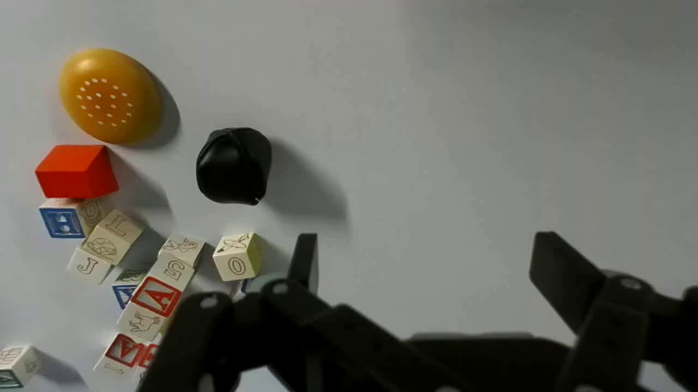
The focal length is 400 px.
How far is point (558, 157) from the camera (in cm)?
33.3
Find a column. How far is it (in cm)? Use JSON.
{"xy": [158, 296], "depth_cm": 34.7}
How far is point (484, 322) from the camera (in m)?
0.428
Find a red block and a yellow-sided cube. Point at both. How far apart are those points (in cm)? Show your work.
Red block: pixel (76, 171), depth ≈ 29.8 cm
Yellow-sided cube: pixel (236, 256), depth ≈ 34.0 cm
Offset in the image plane ≈ 12.8 cm
Depth offset = 34.0 - 29.8 = 4.2 cm
Straight-line distance = √(offset in the image plane² + depth offset²) = √(12.8² + 4.2²) = 13.5 cm
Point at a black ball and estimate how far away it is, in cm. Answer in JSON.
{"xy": [233, 166], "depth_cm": 28.3}
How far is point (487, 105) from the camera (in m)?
0.311
